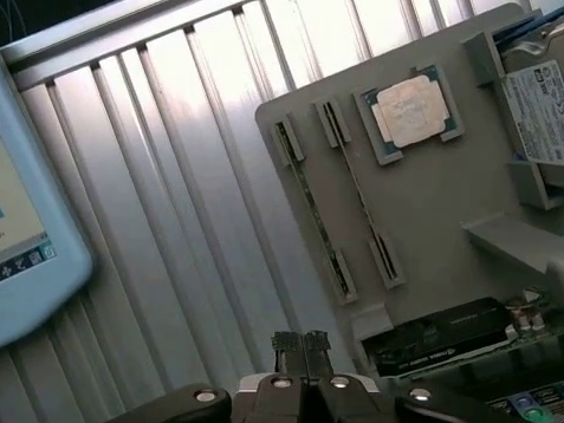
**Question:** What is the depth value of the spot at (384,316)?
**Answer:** 34.6cm

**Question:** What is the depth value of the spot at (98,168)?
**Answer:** 36.8cm

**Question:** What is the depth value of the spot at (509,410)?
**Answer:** 34.4cm

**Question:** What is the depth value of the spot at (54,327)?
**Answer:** 39.1cm

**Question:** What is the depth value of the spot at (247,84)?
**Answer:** 35.2cm

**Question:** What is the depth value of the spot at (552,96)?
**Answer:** 25.6cm

